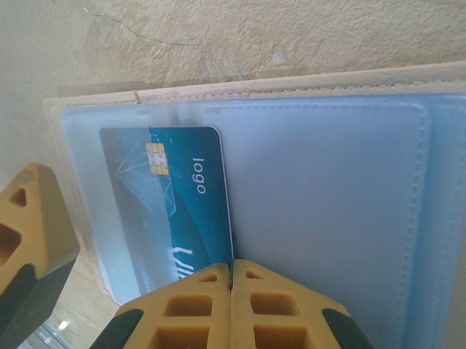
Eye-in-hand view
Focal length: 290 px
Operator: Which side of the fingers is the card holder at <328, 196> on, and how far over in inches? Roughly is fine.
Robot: Right 1 inch
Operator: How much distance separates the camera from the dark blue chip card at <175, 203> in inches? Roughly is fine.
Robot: About 4 inches
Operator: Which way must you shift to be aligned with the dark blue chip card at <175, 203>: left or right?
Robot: Left
